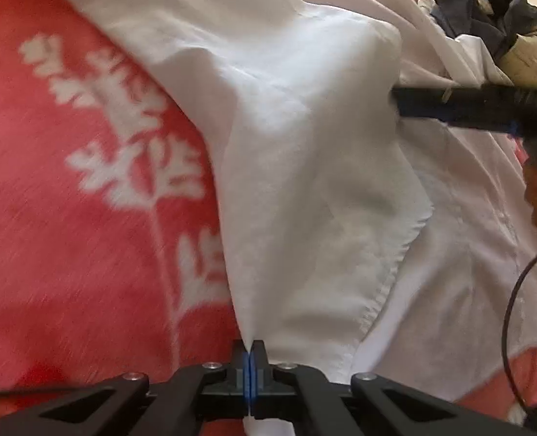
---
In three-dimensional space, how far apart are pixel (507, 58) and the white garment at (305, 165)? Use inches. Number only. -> 24.4
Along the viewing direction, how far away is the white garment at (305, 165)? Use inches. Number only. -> 7.1
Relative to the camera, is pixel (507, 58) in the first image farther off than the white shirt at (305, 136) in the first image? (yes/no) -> Yes.
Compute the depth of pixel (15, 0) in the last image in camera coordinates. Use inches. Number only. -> 6.7
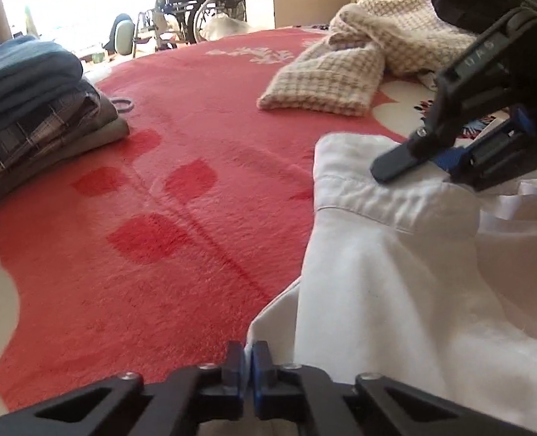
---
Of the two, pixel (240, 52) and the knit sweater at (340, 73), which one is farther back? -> pixel (240, 52)
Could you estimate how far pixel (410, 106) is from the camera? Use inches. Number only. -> 15.6
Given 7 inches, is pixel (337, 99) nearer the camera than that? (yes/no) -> No.
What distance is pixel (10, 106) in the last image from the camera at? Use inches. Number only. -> 9.7
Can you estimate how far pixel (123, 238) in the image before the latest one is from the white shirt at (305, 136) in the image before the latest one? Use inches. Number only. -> 4.0
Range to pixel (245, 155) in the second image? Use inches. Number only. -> 11.8
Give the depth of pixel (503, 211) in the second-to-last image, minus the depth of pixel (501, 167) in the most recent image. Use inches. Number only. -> 5.1
